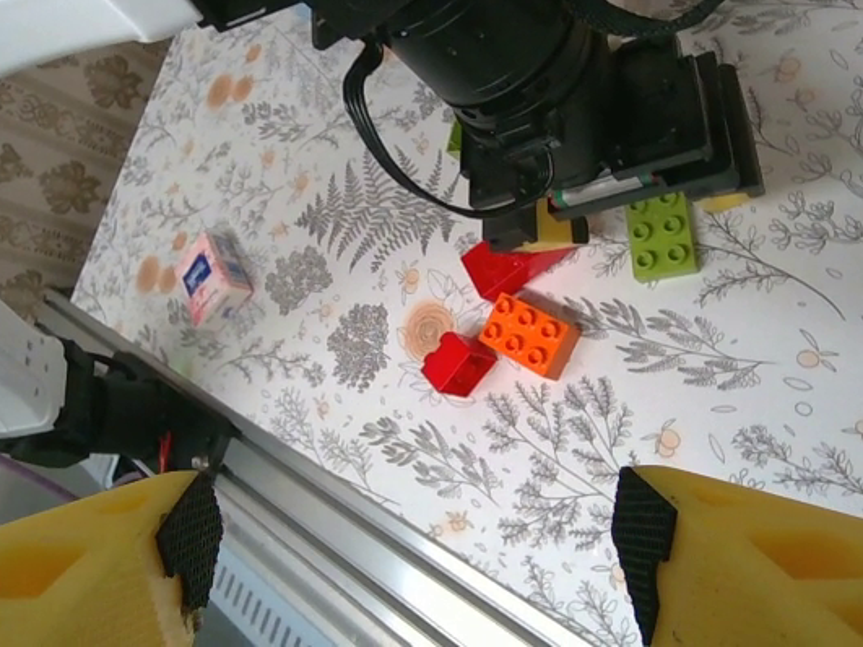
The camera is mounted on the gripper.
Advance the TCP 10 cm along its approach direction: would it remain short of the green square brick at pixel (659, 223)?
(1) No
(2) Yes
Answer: 2
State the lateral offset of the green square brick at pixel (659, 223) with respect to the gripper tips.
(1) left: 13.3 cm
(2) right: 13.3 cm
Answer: 2
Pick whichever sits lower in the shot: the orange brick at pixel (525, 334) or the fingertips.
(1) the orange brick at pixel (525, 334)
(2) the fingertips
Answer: 2
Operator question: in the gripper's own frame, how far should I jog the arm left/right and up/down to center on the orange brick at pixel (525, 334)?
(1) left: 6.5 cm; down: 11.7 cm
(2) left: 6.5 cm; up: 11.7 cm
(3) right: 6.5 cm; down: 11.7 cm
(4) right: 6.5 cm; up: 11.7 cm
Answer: 3
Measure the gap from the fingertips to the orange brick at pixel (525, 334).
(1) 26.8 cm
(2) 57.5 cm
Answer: 1
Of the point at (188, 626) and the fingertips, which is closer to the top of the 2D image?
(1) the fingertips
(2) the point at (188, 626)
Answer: 1
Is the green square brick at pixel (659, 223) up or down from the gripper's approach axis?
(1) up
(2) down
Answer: 2
